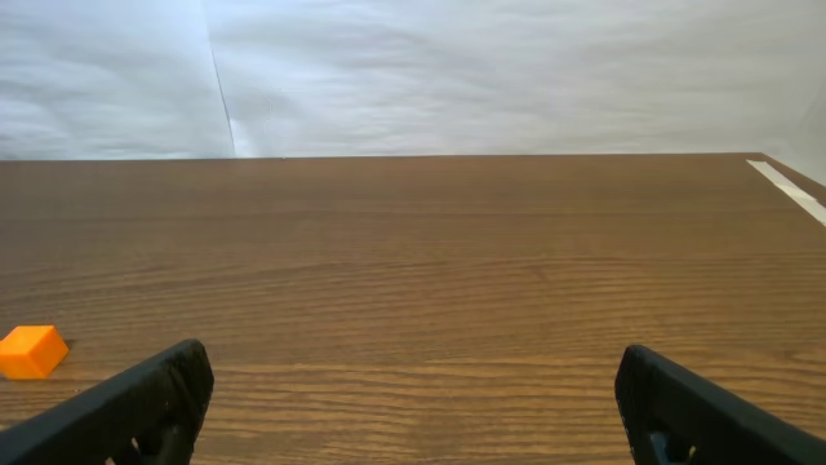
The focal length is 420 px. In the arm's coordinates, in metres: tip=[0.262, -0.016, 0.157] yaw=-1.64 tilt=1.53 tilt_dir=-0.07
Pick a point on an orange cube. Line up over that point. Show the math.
Orange cube: pixel (32, 346)
Where the gripper would land: below the picture
Gap right in the picture: about -0.266 m
Gap up in the picture: about 0.136 m
Picture right, in the arm's axes = (cos(yaw), sin(yaw)) = (cos(-1.64), sin(-1.64)) = (-0.069, -0.998)
Picture up, in the arm's axes = (-sin(yaw), cos(yaw)) = (0.998, -0.069)
Move = gap right * picture right + gap up * picture up = -0.266 * (-0.069, -0.998) + 0.136 * (0.998, -0.069) = (0.154, 0.256) m
Goal = tip + move = (0.262, -0.016) + (0.154, 0.256) = (0.416, 0.240) m
Length of the move = sqrt(0.154^2 + 0.256^2) = 0.299 m
Lined up to begin with (within 0.02 m)? 0.299 >= 0.02, so no
